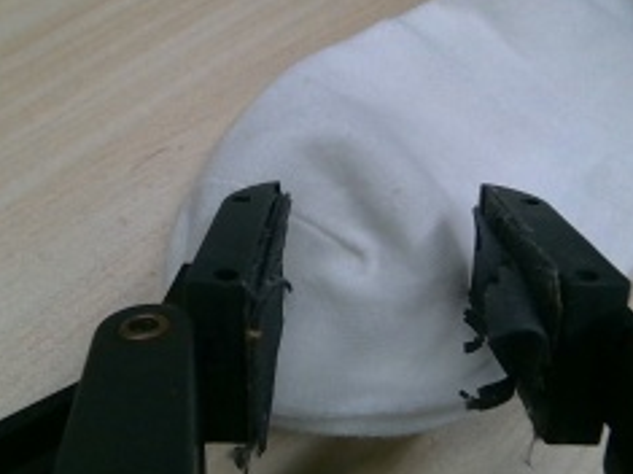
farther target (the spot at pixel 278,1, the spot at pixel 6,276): spot at pixel 278,1
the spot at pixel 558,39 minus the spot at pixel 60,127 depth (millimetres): 25
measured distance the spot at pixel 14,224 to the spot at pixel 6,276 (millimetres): 11
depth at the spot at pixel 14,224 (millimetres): 115
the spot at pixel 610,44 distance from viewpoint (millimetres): 153
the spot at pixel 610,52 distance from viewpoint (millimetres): 151
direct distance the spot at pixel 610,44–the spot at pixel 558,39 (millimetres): 15
